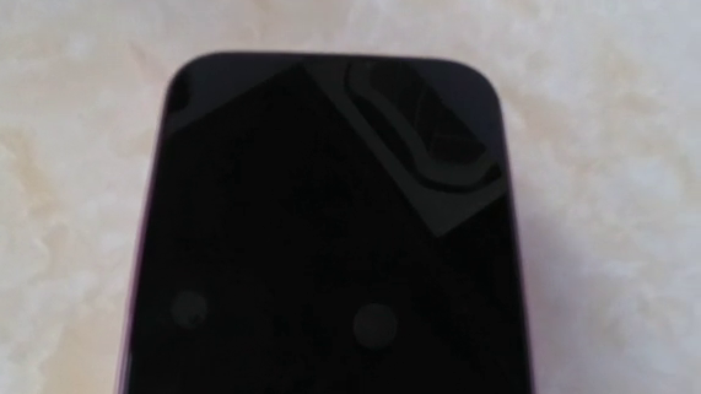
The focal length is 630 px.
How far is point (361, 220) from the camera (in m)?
0.11
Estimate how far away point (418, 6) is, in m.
0.28
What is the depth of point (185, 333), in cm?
10.3
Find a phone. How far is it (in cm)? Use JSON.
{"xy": [325, 392], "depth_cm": 10.0}
